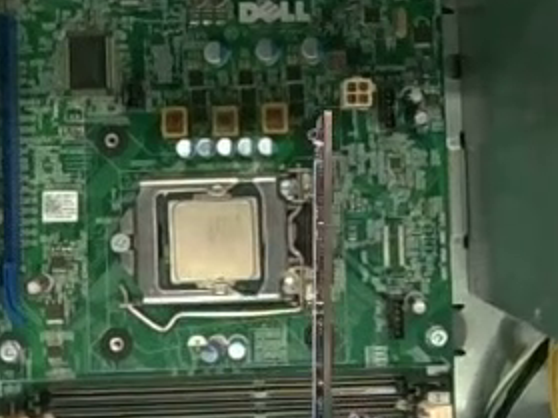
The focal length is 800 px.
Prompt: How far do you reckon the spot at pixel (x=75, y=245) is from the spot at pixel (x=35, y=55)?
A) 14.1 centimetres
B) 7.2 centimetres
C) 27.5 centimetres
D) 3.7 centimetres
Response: B

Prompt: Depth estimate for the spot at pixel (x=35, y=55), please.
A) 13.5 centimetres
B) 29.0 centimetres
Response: B

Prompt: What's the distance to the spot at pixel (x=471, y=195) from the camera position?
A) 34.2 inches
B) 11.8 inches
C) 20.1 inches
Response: B

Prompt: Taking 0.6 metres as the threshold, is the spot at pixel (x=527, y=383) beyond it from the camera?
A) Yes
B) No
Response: B

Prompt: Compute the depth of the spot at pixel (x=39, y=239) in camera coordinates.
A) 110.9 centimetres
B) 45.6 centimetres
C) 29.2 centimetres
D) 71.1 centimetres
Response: C

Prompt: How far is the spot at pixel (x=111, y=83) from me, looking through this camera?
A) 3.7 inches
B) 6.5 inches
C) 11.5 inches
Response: C

